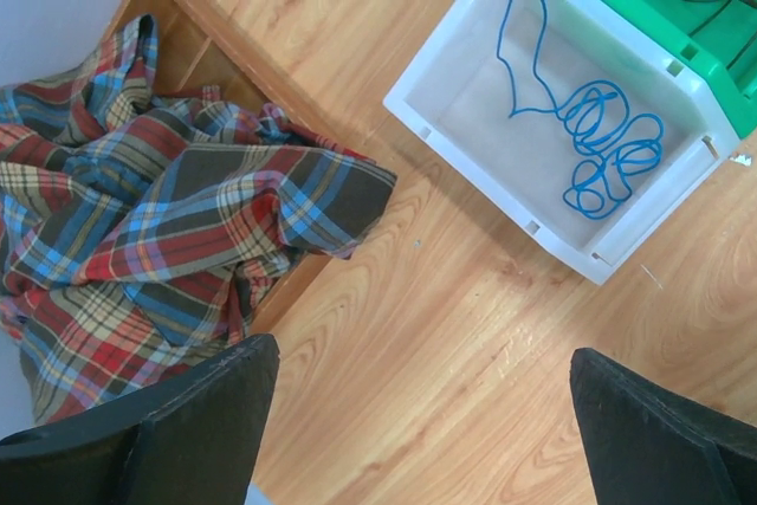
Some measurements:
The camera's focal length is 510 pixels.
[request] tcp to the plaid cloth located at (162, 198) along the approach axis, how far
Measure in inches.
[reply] Roughly 6.3 inches.
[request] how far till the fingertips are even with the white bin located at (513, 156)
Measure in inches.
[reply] 9.2 inches along the approach axis.
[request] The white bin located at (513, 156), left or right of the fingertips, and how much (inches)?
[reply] For the white bin located at (513, 156): 2.4 inches right.
